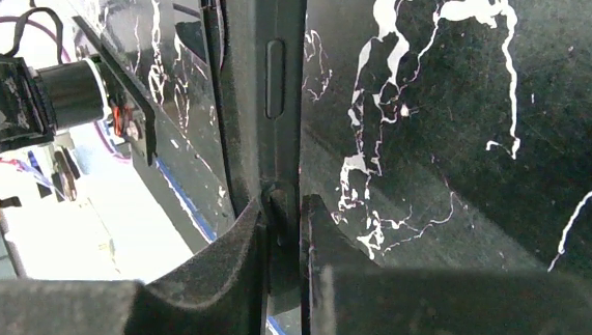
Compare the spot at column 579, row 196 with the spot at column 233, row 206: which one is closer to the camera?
spot at column 579, row 196
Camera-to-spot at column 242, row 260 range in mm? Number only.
89
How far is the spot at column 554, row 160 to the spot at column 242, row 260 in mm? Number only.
94
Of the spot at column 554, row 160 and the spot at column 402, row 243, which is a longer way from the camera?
spot at column 402, row 243
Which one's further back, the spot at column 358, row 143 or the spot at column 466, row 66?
spot at column 358, row 143
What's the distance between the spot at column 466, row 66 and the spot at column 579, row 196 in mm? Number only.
50
